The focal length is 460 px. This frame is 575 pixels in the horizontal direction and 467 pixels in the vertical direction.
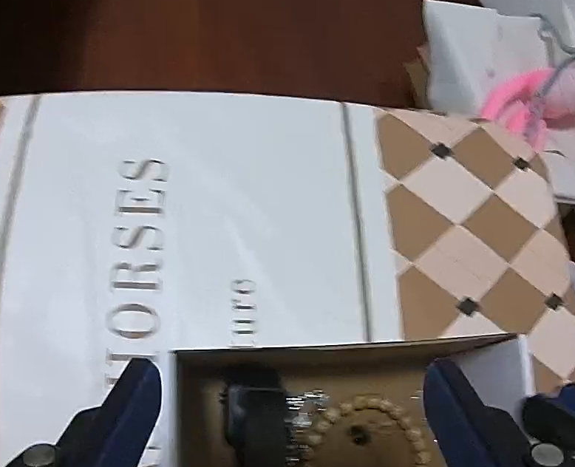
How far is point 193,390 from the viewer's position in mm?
233

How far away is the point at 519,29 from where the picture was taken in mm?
780

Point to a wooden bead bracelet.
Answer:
[370,455]

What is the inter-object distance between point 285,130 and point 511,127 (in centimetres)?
55.3

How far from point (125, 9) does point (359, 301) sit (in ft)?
3.072

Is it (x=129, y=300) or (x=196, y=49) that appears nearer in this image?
(x=129, y=300)

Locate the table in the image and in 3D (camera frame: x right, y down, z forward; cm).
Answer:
(256, 200), at (-2.0, -2.1, 28.6)

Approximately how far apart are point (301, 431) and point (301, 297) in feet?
0.259

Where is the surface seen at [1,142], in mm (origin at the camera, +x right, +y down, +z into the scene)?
(-197, -64, 263)

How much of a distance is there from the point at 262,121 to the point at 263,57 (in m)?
0.686

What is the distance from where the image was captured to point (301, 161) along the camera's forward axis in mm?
303

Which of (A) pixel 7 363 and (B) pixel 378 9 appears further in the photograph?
(B) pixel 378 9

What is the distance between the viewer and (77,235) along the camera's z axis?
0.253 meters

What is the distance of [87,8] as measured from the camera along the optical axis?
0.884 meters

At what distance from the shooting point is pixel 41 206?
25.5 centimetres

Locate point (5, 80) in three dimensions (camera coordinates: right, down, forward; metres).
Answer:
(-0.589, -0.324, 0.778)

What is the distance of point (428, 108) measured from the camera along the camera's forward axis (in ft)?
2.646

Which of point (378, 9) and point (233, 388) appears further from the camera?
point (378, 9)

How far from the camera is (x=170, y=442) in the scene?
0.161 metres

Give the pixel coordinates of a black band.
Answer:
(256, 437)
